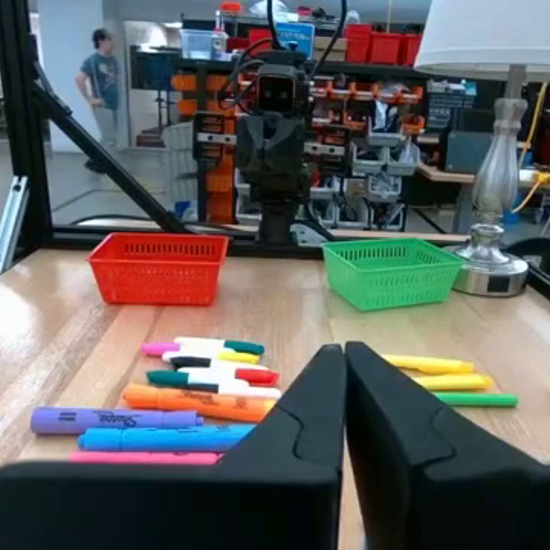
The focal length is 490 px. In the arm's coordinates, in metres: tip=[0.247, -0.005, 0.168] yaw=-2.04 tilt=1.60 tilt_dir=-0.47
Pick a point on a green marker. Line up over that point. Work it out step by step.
Green marker: pixel (477, 399)
Going straight down, the gripper lands: below the picture
Offset right in the picture ≈ 0.149 m
Offset up in the picture ≈ 0.254 m
Picture right, in the arm's axes = (cos(yaw), sin(yaw)) = (cos(-2.04), sin(-2.04)) = (-0.452, -0.892)
Picture up, in the arm's axes = (-sin(yaw), cos(yaw)) = (0.892, -0.452)
Move = offset right * picture right + offset up * picture up = 0.149 * (-0.452, -0.892) + 0.254 * (0.892, -0.452) = (0.159, -0.248) m
Goal = tip + move = (0.247, -0.005) + (0.159, -0.248) = (0.406, -0.253) m
Length of the move = sqrt(0.159^2 + (-0.248)^2) = 0.295 m
Lined up before moving (within 0.02 m)? 0.295 >= 0.02, so no
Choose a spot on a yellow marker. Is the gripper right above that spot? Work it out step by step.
Yellow marker: pixel (430, 365)
Going straight down, the gripper lands: below the picture
Offset right in the picture ≈ 0.124 m
Offset up in the picture ≈ 0.307 m
Picture right, in the arm's axes = (cos(yaw), sin(yaw)) = (cos(-2.04), sin(-2.04)) = (-0.452, -0.892)
Picture up, in the arm's axes = (-sin(yaw), cos(yaw)) = (0.892, -0.452)
Move = offset right * picture right + offset up * picture up = 0.124 * (-0.452, -0.892) + 0.307 * (0.892, -0.452) = (0.218, -0.249) m
Goal = tip + move = (0.247, -0.005) + (0.218, -0.249) = (0.465, -0.254) m
Length of the move = sqrt(0.218^2 + (-0.249)^2) = 0.331 m
Lined up (within 0.02 m)? 0.331 >= 0.02, so no
